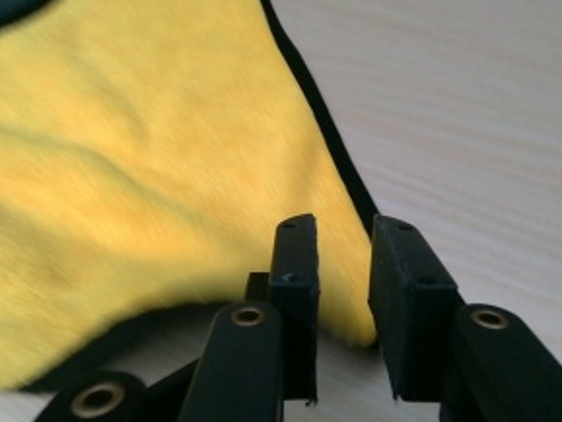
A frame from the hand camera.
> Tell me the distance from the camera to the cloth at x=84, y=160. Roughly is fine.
20 cm
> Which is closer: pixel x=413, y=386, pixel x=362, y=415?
Pixel x=413, y=386
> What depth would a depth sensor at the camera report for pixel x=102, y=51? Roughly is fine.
26 cm
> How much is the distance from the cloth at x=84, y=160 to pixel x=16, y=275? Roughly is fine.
6 cm
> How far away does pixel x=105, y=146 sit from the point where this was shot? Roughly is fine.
22 cm
